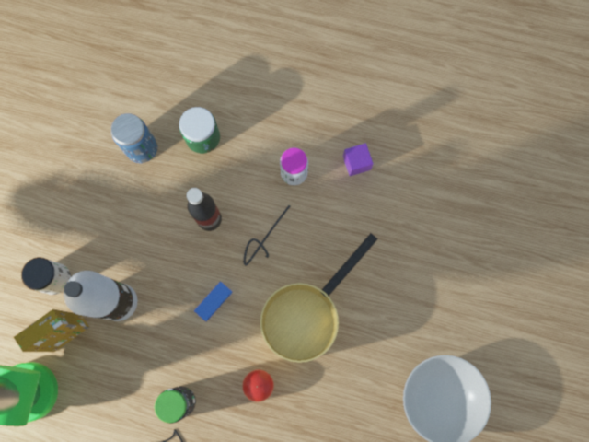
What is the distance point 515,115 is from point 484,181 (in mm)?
193

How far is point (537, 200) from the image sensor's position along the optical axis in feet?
4.928

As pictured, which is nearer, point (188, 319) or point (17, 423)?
point (17, 423)

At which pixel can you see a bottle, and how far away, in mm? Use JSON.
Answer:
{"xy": [203, 210], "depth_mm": 1327}

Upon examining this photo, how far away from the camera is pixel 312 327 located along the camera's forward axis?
4.709 feet

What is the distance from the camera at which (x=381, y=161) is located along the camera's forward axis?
1.522m

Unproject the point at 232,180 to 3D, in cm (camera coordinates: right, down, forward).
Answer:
(-15.2, -10.0, 151.3)

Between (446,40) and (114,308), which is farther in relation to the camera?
(446,40)

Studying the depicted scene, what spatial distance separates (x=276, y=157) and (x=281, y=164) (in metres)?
0.099

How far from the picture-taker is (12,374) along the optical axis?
127.0 cm

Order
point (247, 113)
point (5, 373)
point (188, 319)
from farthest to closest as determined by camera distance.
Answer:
1. point (247, 113)
2. point (188, 319)
3. point (5, 373)

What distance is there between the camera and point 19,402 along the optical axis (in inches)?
50.19

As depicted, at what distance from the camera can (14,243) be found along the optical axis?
148.0 centimetres

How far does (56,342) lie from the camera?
136.2cm

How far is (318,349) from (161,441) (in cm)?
40.6

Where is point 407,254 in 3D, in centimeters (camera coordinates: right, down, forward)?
(26.8, 8.0, 147.5)

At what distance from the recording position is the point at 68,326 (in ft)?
4.322

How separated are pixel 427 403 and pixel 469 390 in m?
0.099
